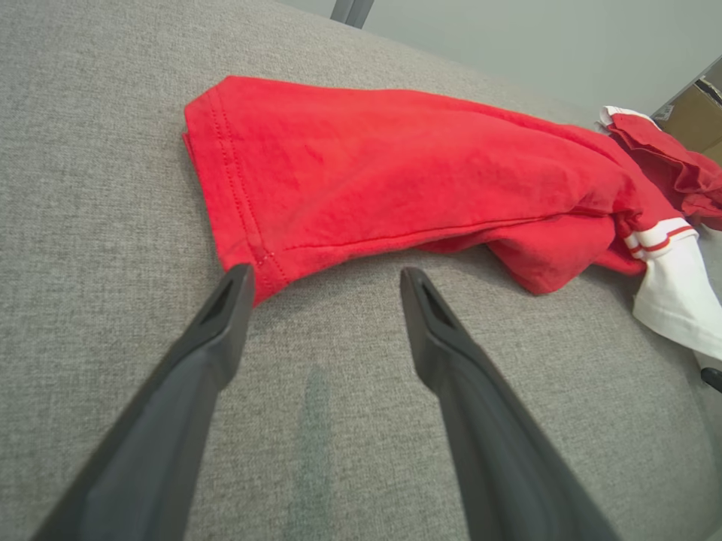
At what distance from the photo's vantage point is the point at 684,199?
0.371m

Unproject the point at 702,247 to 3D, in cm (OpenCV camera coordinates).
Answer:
(34.5, -2.3, 40.2)

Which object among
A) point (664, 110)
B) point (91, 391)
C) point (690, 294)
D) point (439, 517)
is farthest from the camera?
point (664, 110)

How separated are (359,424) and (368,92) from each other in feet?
0.559

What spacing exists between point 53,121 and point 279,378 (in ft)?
0.476

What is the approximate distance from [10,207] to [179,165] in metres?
0.066

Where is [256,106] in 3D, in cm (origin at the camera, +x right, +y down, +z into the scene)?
(-4.7, -7.4, 16.0)

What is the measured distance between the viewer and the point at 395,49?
33.8 cm

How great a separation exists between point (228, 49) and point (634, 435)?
1.079 feet

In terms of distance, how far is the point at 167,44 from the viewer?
0.650ft

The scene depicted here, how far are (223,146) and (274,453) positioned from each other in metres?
0.121

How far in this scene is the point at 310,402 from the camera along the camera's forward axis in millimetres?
138

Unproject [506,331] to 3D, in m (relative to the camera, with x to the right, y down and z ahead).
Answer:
(0.073, 0.032, 0.200)

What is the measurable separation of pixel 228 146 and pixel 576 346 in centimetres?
21.3

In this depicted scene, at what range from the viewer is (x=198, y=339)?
0.077 m

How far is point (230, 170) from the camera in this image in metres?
0.147

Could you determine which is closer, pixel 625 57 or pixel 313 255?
pixel 313 255

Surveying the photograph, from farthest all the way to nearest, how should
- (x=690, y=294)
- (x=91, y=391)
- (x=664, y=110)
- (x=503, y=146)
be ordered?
1. (x=664, y=110)
2. (x=690, y=294)
3. (x=503, y=146)
4. (x=91, y=391)

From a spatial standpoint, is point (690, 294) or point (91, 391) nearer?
point (91, 391)

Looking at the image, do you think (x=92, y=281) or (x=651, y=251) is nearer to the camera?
(x=92, y=281)

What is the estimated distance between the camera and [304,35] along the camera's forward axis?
27.8 cm

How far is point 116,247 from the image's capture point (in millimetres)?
127

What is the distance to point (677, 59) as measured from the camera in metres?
0.851
